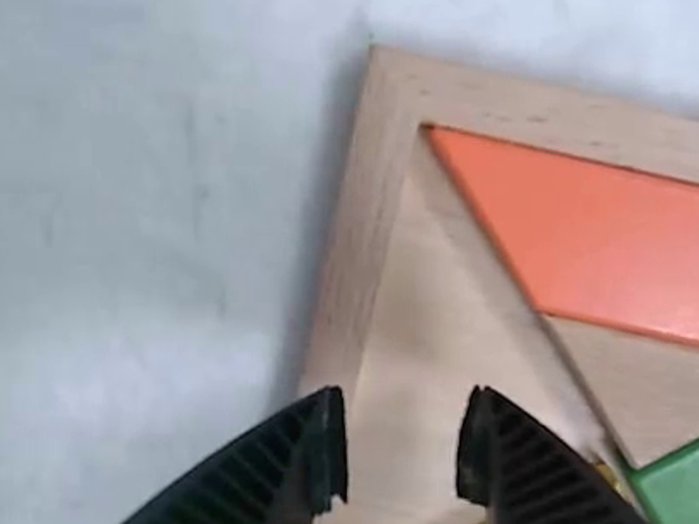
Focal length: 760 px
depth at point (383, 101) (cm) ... 11.8
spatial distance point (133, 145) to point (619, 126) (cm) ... 7.8
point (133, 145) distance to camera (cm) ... 13.0
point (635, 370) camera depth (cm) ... 12.3
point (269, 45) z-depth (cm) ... 12.5
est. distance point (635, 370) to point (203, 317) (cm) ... 7.4
